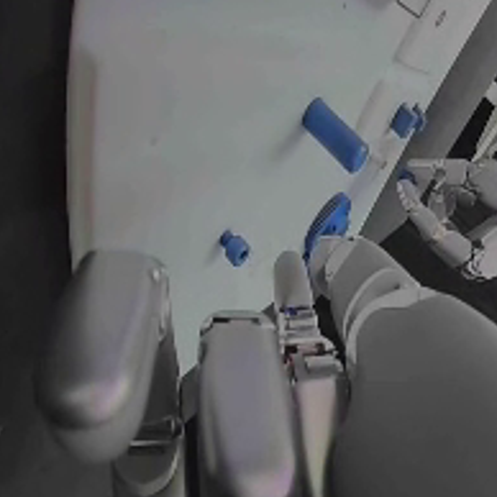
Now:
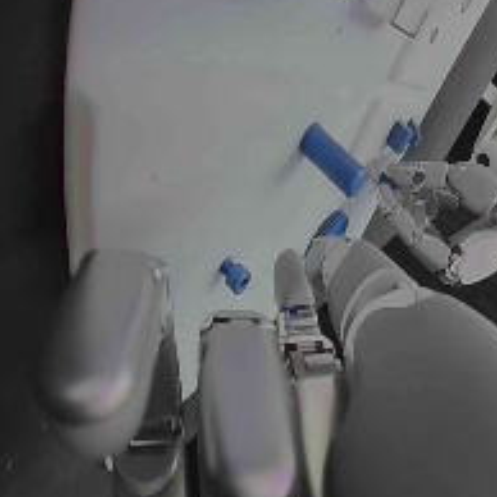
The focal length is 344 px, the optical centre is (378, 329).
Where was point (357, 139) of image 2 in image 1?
[361, 118]
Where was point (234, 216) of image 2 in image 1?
[234, 187]
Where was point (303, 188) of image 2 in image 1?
[305, 163]
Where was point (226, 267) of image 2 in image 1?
[226, 239]
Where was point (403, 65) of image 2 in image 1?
[409, 46]
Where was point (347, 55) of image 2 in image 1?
[351, 33]
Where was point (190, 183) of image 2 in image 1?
[191, 147]
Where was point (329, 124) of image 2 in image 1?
[332, 100]
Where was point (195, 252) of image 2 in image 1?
[194, 220]
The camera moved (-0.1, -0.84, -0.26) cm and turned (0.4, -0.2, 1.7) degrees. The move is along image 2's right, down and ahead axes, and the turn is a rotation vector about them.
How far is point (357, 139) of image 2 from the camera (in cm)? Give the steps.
Match in image 1: (361, 118)
Lens distortion: too large to triangulate
Estimated depth ≈ 25.9 cm
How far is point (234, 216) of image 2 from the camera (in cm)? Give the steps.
Match in image 1: (234, 187)
Lens distortion: too large to triangulate
Estimated depth ≈ 16.9 cm
